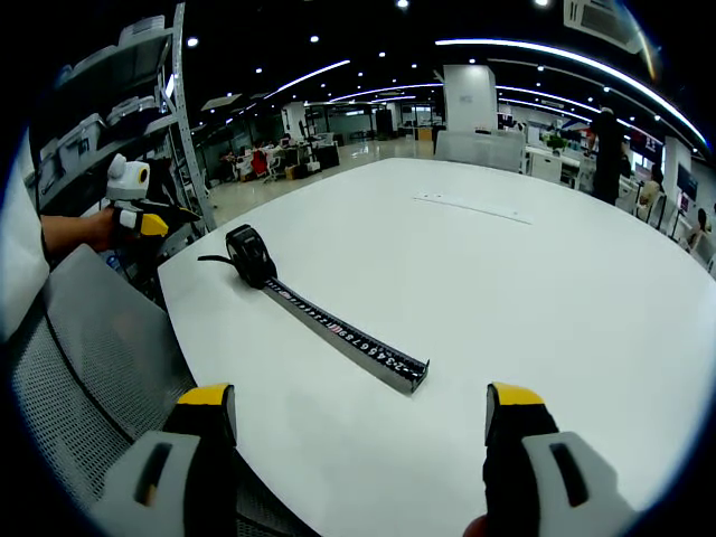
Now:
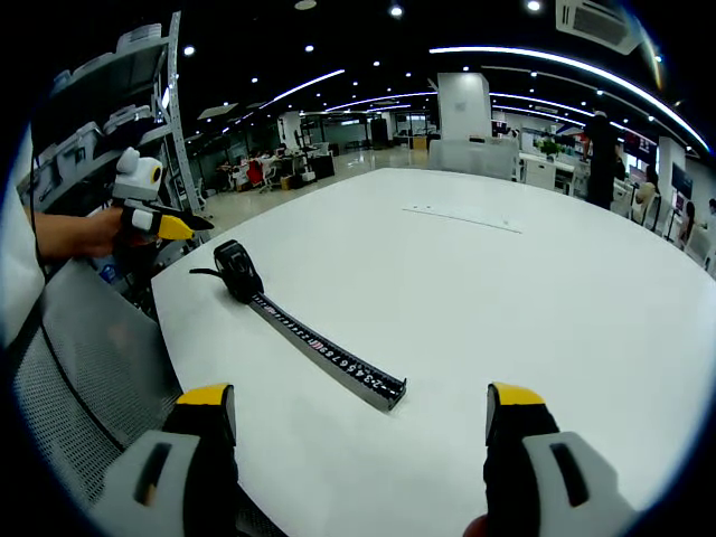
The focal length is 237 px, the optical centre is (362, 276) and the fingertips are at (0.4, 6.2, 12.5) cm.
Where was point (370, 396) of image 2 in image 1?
[392, 379]
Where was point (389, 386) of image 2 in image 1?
[412, 368]
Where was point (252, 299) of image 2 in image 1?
[265, 284]
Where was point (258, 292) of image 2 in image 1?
[272, 277]
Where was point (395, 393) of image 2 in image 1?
[418, 375]
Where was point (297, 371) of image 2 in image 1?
[314, 355]
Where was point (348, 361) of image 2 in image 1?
[369, 345]
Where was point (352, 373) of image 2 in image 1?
[374, 355]
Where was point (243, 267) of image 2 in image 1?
[257, 252]
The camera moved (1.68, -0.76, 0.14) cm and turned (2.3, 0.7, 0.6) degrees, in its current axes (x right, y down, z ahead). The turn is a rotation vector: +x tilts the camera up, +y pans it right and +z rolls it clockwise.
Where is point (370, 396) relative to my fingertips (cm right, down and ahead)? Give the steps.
In image 1: (392, 379)
Lens distortion: small
With the camera's turn undone = (392, 379) rotated by (-2.3, -0.7, -0.6) degrees = (391, 390)
Parallax in x = 391 − 370 = 21 px
Pixels from centre = 391 − 362 = 29 px
Depth = (focal length × move right − pixels from centre × move ahead) / parallax = (237 × 1.68 − 29 × 0.14) / 21 = (398.16 − 4.06) / 21 = 394.1 / 21 = 18.8 cm
Right of the camera ≈ 0.8 cm
Down from the camera ≈ 10.5 cm
Offset = (right, down, depth) − fingertips = (0.8, 10.5, 18.8) − (0.4, 6.2, 12.5) = (0.4, 4.3, 6.3) cm
Between the fingers? no
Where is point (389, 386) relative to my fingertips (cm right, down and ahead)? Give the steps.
In image 1: (412, 368)
Lens distortion: small
With the camera's turn undone = (412, 368) rotated by (-2.3, -0.7, -0.6) degrees = (411, 378)
Parallax in x = 411 − 389 = 22 px
Pixels from centre = 411 − 362 = 49 px
Depth = (focal length × move right − pixels from centre × move ahead) / parallax = (237 × 1.68 − 49 × 0.14) / 22 = (398.16 − 6.86) / 22 = 391.3 / 22 = 17.8 cm
Right of the camera ≈ 2.3 cm
Down from the camera ≈ 9.0 cm
Offset = (right, down, depth) − fingertips = (2.3, 9.0, 17.8) − (0.4, 6.2, 12.5) = (1.9, 2.8, 5.3) cm
Between the fingers? no
